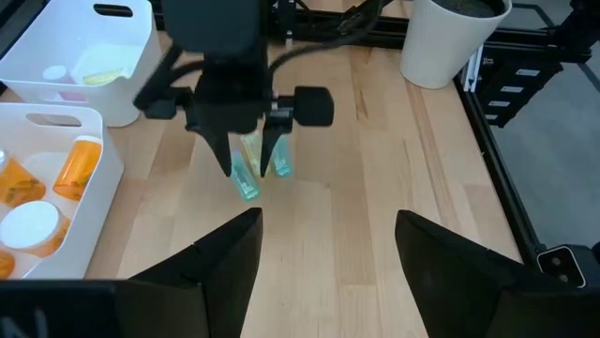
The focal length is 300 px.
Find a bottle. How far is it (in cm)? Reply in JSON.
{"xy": [78, 168], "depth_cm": 33.6}
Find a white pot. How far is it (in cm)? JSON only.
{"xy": [446, 34], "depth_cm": 43.5}
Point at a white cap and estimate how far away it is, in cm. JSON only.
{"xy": [30, 225], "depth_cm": 27.3}
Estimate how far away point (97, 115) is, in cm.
33.6
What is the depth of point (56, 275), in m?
0.270
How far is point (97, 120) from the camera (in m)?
0.342
